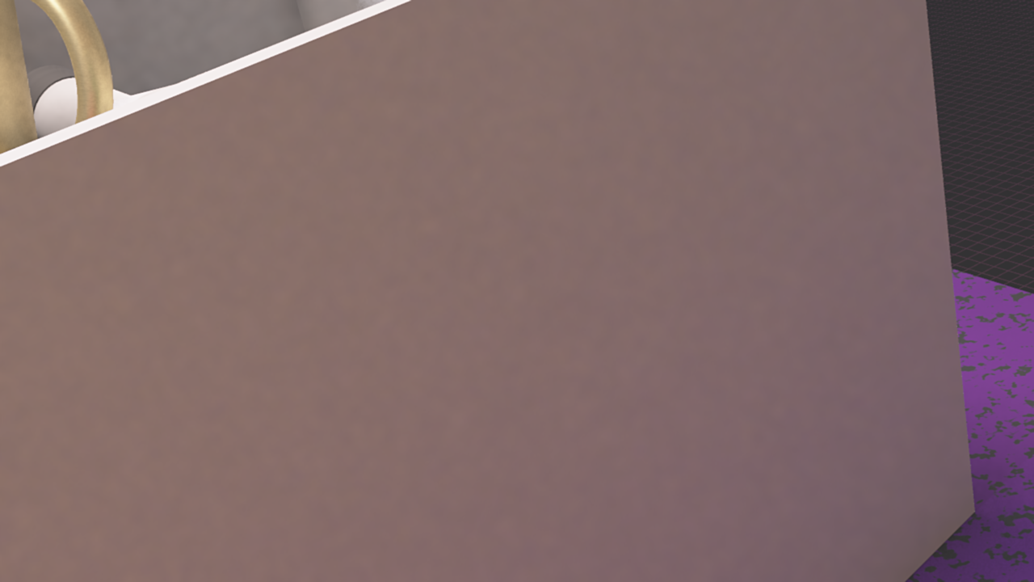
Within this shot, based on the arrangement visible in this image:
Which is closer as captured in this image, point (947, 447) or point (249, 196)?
point (249, 196)

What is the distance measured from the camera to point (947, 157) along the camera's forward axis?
315.8cm

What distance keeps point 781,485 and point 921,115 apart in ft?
0.36

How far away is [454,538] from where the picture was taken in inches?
11.25

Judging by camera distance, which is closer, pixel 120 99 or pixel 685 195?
pixel 685 195

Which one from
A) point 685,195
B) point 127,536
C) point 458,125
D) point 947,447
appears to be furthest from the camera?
point 947,447

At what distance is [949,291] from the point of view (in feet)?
1.34

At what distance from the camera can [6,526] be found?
0.22 meters

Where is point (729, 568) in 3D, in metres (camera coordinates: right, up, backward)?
(0.055, -0.071, -0.354)

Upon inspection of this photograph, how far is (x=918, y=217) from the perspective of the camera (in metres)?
0.39

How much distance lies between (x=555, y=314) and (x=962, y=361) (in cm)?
28.3

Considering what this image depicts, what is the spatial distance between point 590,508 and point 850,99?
0.13 meters

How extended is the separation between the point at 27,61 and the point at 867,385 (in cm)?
32.2

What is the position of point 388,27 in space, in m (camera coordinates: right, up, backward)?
(-0.024, 0.048, -0.254)

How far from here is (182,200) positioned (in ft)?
0.76

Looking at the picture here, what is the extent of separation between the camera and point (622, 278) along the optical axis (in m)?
0.31

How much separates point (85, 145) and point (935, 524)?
30.1cm

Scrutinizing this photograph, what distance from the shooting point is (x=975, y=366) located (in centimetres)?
52.2

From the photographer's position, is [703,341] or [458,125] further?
[703,341]

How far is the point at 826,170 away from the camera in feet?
1.17

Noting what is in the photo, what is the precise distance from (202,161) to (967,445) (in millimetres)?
286

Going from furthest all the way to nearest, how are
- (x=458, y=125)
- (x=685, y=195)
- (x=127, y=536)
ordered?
(x=685, y=195), (x=458, y=125), (x=127, y=536)

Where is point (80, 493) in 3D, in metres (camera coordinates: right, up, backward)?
(-0.072, -0.033, -0.226)
